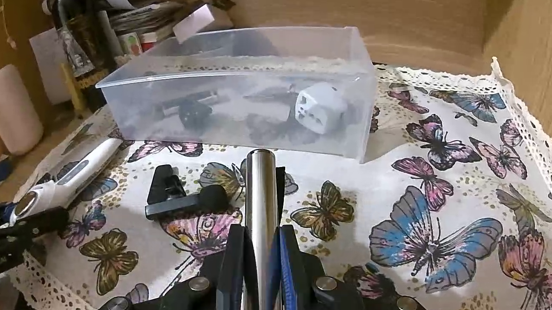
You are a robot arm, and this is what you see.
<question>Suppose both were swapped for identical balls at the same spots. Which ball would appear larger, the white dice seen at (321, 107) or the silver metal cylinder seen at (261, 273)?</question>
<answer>the silver metal cylinder</answer>
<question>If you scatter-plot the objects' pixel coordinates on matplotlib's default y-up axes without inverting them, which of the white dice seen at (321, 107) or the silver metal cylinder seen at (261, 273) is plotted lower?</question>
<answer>the white dice</answer>
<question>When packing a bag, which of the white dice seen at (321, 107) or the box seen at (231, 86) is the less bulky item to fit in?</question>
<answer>the white dice</answer>
